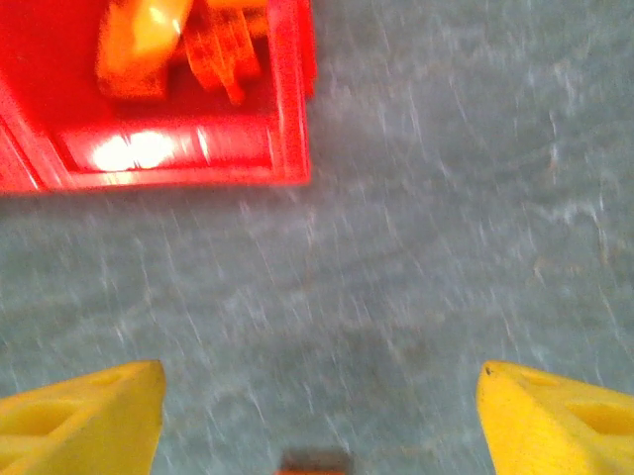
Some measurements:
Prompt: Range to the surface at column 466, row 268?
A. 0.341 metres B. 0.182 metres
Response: B

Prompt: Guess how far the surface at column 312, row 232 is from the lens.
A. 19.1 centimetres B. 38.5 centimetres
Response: A

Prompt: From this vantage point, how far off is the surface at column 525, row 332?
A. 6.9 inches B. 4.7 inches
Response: A

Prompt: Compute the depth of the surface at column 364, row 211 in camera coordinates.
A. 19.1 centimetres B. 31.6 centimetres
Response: A

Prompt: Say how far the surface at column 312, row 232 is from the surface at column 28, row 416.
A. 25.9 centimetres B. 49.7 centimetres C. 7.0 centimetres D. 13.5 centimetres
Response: D

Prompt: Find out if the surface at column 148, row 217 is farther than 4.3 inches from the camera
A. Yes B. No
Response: A

